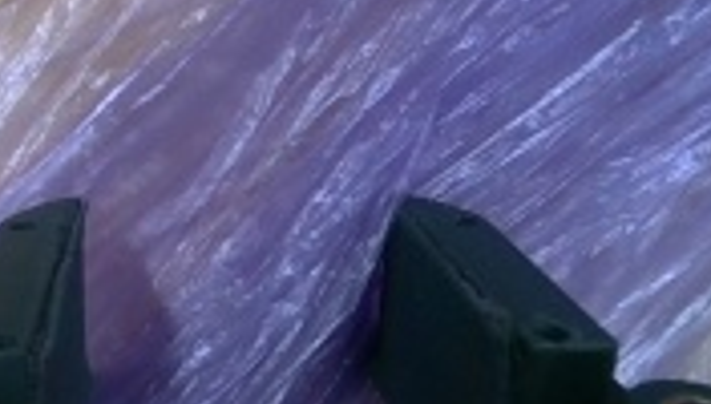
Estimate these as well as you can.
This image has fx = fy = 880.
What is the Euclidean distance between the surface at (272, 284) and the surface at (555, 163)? about 3.5 centimeters
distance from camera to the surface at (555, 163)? about 10.5 centimeters
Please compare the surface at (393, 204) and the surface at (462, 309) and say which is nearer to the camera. the surface at (462, 309)
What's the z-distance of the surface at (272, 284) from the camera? about 9.4 centimeters
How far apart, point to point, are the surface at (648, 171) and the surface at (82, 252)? about 6.3 centimeters
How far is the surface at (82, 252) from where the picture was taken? about 8.7 centimeters
